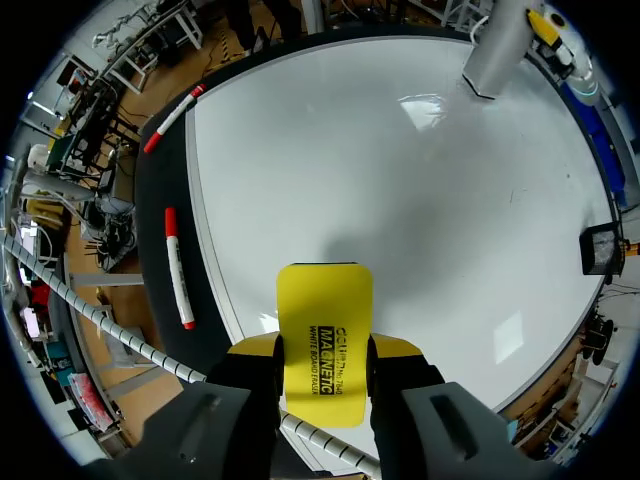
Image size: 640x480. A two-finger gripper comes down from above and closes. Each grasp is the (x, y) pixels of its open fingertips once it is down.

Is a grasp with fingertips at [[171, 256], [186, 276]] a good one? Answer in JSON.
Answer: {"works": false, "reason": "slips"}

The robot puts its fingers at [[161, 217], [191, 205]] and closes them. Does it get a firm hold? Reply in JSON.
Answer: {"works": false, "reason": "off_balance"}

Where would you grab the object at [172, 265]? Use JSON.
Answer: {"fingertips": [[169, 269], [188, 262]]}

